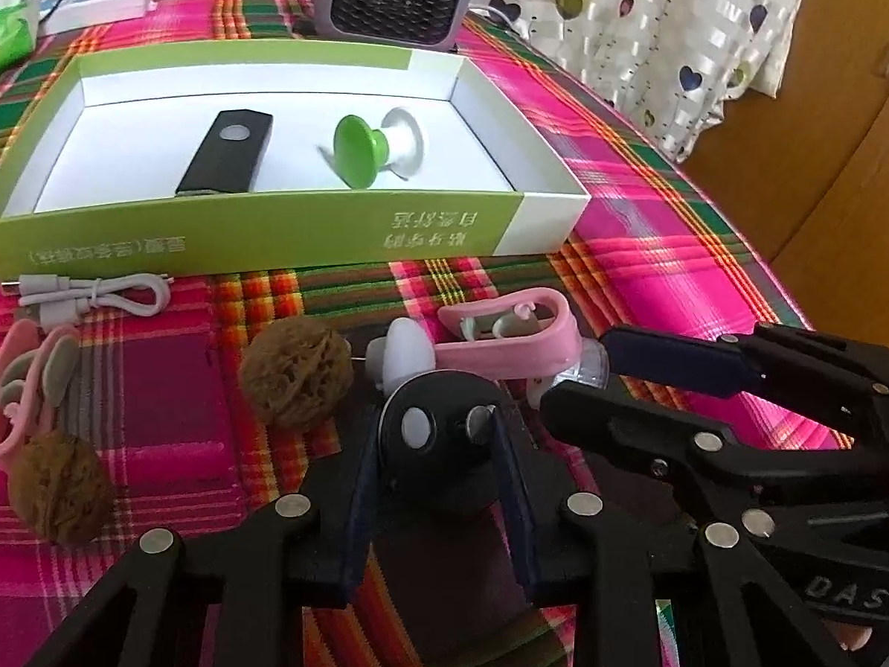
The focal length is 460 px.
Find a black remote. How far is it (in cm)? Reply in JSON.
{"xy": [228, 151], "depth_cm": 15.9}
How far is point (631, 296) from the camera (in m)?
0.205
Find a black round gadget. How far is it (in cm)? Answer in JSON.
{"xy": [437, 435], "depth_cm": 11.2}
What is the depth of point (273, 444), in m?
0.118
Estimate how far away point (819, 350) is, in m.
0.121
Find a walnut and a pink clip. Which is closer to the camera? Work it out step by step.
Walnut: pixel (297, 376), depth ~ 10.8 cm
Pink clip: pixel (511, 330), depth ~ 13.4 cm
Compare the depths: 10.8 < 13.4
Closer to the camera: walnut
